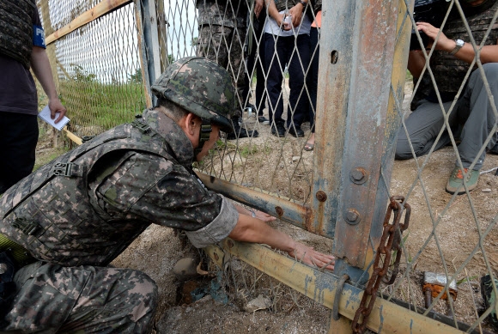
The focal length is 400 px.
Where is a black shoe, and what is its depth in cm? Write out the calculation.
Location: (242, 133)
Edge pixels: (227, 135), (258, 133)
Span in pixels = sqrt((258 - 227)^2 + (135 - 133)^2) = 31 px
Real span ≈ 21.5 cm
Depth = focal length * real span / span in pixels = 400 * 21.5 / 31 = 277.4 cm
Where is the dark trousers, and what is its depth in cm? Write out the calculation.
Location: (313, 75)
Edge pixels: (312, 131), (315, 27)
Span in pixels = sqrt((315 - 312)^2 + (131 - 27)^2) = 104 px
Real span ≈ 70.2 cm
Depth = focal length * real span / span in pixels = 400 * 70.2 / 104 = 270.0 cm
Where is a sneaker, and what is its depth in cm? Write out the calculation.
Location: (459, 180)
Edge pixels: (446, 187), (478, 173)
Span in pixels = sqrt((478 - 446)^2 + (187 - 173)^2) = 35 px
Real span ≈ 17.6 cm
Depth = focal length * real span / span in pixels = 400 * 17.6 / 35 = 201.1 cm
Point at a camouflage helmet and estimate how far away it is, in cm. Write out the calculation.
Location: (199, 89)
Edge pixels: (165, 70), (233, 109)
Span in pixels = sqrt((233 - 165)^2 + (109 - 70)^2) = 78 px
Real span ≈ 29.4 cm
Depth = focal length * real span / span in pixels = 400 * 29.4 / 78 = 150.8 cm
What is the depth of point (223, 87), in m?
1.509
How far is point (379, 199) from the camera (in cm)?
120.8
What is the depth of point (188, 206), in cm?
136.8
